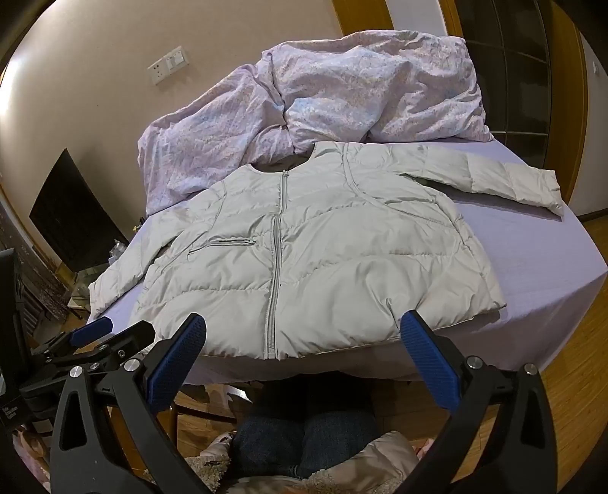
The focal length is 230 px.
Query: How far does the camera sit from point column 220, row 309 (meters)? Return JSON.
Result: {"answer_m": 0.279}
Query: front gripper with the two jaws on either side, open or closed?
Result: It's open, with the jaws spread wide apart.
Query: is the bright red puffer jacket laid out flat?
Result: yes, but it's off-white, not red
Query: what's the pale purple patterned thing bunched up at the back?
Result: It's bedding, like a quilt or blanket.
